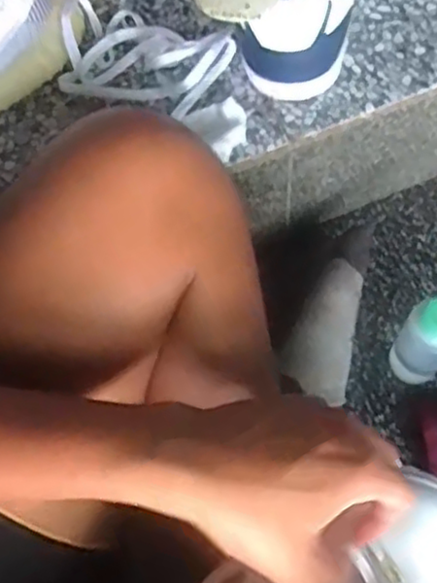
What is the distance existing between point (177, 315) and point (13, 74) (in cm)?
23.2

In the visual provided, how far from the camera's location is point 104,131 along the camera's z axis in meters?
0.426

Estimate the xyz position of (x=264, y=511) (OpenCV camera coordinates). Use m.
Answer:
(0.023, 0.105, 0.352)

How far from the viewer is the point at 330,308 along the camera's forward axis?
1.903ft

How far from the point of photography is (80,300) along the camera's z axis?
416mm

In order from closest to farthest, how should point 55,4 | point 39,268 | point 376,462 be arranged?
point 376,462
point 39,268
point 55,4

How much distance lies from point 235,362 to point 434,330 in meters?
0.166

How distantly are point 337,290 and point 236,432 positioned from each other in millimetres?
245

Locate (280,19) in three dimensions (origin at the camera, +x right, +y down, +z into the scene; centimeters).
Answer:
(4.1, -18.1, 44.8)

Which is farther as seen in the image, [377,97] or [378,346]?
[378,346]

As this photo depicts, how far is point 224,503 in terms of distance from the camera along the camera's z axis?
0.351 m

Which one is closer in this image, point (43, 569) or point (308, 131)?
point (43, 569)

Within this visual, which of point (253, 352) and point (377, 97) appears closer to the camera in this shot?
point (253, 352)

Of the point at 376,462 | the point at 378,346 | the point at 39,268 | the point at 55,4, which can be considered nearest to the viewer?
the point at 376,462

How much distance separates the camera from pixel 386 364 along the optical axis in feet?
2.104

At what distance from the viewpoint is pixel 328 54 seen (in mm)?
498

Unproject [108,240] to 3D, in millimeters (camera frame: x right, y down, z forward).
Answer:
(-63, -30, 408)

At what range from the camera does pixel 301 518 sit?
0.354m

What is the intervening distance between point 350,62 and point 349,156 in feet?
0.262

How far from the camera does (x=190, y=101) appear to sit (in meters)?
0.533

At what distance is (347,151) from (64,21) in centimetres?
24.5

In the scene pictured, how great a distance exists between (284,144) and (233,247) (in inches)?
4.77

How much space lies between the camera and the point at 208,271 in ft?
1.428
